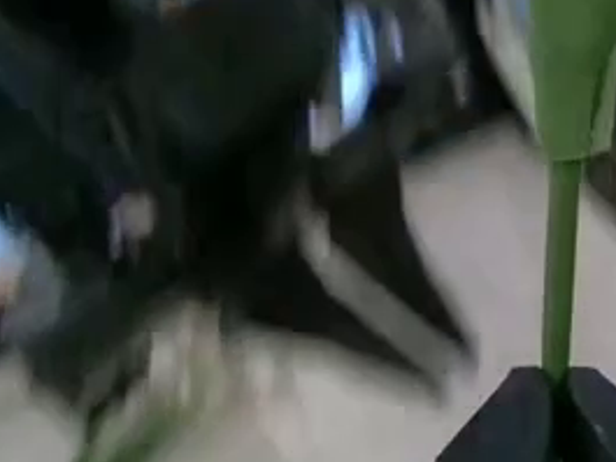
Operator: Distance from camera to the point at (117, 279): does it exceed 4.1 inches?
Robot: Yep.
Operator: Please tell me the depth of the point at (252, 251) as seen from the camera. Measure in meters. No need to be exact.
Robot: 0.24 meters.
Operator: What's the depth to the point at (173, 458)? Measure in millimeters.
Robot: Roughly 459 millimeters from the viewpoint.
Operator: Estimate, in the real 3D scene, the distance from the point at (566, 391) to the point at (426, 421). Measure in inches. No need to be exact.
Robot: Roughly 12 inches.
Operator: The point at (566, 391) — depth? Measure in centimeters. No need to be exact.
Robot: It's 9 centimeters away.
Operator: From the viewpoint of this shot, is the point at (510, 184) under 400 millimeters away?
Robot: Nope.
